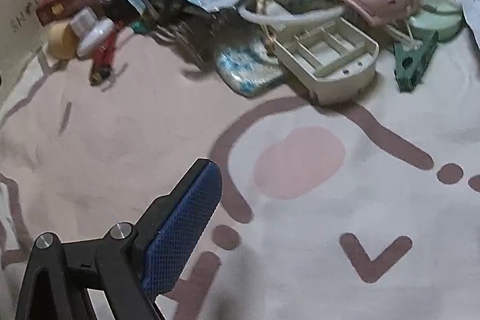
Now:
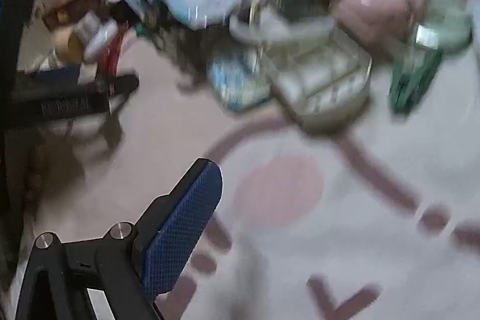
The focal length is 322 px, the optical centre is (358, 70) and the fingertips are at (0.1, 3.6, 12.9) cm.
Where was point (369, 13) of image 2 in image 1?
[372, 3]
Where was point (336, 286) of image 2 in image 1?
[366, 243]
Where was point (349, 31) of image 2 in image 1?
[353, 21]
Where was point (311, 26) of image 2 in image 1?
[318, 16]
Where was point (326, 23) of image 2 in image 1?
[331, 14]
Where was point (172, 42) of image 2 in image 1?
[173, 35]
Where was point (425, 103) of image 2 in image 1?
[428, 79]
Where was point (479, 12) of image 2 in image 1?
[467, 4]
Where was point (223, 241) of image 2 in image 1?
[244, 213]
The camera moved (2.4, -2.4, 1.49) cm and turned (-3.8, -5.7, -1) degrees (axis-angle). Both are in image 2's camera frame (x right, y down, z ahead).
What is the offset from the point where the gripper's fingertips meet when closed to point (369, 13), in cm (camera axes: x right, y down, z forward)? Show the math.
Match in image 1: (372, 3)
Lens distortion: small
Corrected for the turn = (372, 3) rotated by (3.8, 5.7, 1) degrees = (406, -20)
Shift in x = 406 - 369 = 37 px
Pixels from centre = 406 - 358 = 48 px
Depth = (focal length * move right - pixels from centre * move ahead) / shift = (322 * 2.4 - 48 * 1.49) / 37 = (772.8 - 71.52) / 37 = 701.28 / 37 = 19.0 cm
Right of the camera = (x - centre x) * depth / focal length = (369 - 358) * 19.0 / 322 = 0.6 cm
Down from the camera = (y - centre y) * depth / focal length = (13 - 70) * 19.0 / 322 = -3.4 cm
From the fingertips = (right, down, depth) - fingertips = (0.6, -3.4, 19.0) - (0.1, 3.6, 12.9) = (0.5, -7.0, 6.1) cm
Between the fingers? no
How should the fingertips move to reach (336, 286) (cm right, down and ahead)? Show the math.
Match in image 1: (366, 243)
Lens distortion: too large to triangulate
Estimated depth ≈ 11.0 cm
Right of the camera ≈ -0.9 cm
Down from the camera ≈ 8.8 cm
From the fingertips = (right, down, depth) - fingertips = (-0.9, 8.8, 11.0) - (0.1, 3.6, 12.9) = (-1.0, 5.2, -1.9) cm
Between the fingers? no
